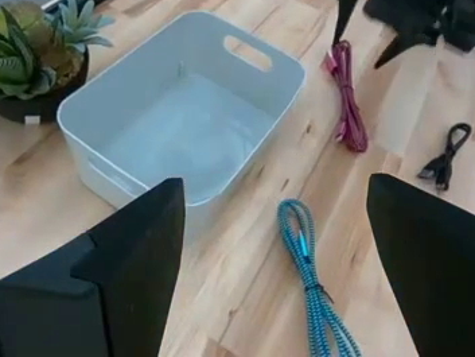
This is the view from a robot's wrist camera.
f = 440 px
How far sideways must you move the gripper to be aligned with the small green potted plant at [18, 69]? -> Looks like 18.0 cm left.
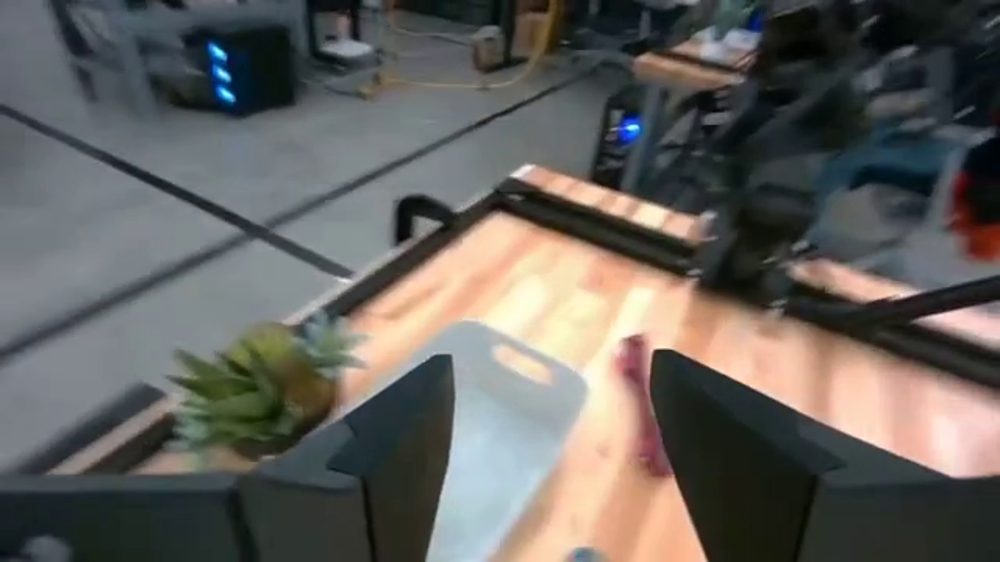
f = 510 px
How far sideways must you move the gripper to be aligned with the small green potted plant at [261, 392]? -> Looks like 17.8 cm left.
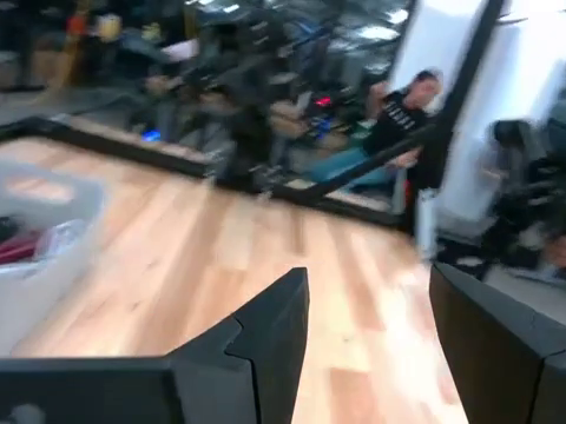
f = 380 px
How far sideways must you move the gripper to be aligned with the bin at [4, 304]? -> Looks like 21.8 cm left.
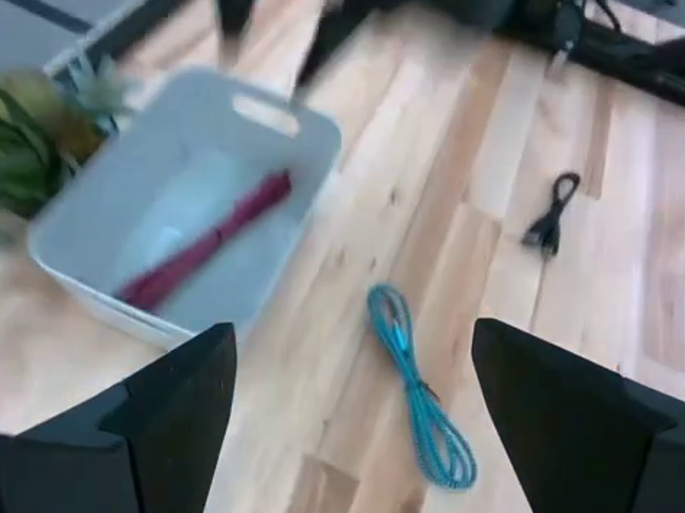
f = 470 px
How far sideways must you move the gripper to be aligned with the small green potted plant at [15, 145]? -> Looks like 18.7 cm left.
